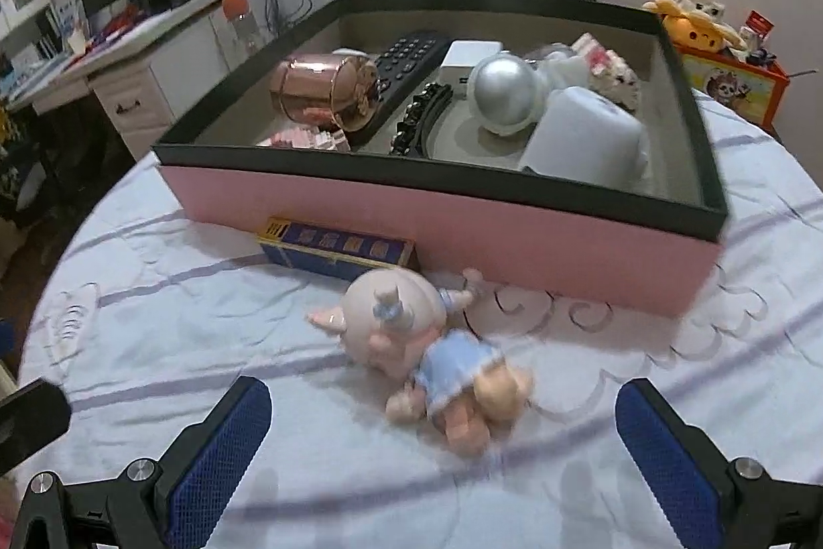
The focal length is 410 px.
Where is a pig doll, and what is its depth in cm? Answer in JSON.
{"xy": [390, 321], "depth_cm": 13.1}
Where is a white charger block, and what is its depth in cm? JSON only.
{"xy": [584, 139], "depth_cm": 15.8}
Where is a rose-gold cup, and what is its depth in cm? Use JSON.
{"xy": [323, 91], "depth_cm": 20.5}
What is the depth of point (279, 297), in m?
0.183
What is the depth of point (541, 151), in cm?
17.7
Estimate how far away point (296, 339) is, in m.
0.169
